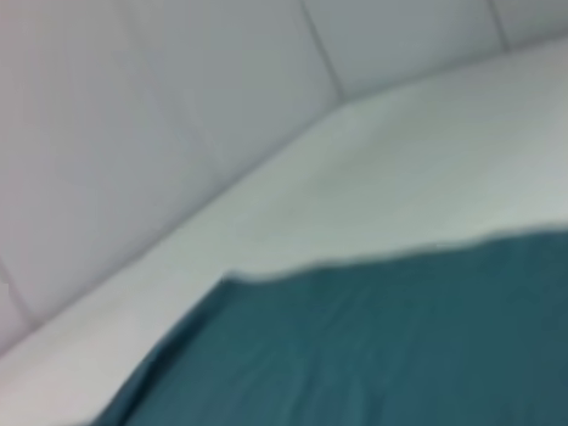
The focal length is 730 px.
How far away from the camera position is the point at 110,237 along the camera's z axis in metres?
1.12

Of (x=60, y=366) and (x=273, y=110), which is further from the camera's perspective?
(x=273, y=110)

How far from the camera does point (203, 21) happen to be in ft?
4.17

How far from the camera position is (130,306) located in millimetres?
914

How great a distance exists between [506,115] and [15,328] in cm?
69.7

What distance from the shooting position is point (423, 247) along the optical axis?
0.65 metres

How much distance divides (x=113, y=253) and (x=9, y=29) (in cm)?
34.5

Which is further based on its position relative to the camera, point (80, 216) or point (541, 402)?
point (80, 216)

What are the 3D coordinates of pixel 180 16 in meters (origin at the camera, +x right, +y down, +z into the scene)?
(-0.172, -0.329, 1.239)

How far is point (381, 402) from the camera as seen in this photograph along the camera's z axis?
48.0 centimetres

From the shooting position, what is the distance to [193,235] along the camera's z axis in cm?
107.7

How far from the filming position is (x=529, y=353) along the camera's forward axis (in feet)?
1.46

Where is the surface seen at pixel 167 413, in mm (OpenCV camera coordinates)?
(-92, 159, 601)

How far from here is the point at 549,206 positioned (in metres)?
0.61

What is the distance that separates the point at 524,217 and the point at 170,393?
1.083ft

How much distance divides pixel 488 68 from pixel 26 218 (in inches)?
28.86

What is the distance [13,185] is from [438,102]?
62.0 centimetres

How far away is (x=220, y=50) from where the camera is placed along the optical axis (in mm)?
1294

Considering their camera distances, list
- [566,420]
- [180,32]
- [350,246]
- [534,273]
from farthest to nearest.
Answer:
[180,32] → [350,246] → [534,273] → [566,420]

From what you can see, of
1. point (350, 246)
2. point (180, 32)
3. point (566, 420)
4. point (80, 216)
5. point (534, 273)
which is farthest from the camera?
point (180, 32)

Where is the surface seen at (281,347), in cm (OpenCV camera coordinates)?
(-0.2, 11.1, 61.1)

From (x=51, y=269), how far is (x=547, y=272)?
0.74 metres

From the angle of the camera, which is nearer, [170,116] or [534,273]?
[534,273]
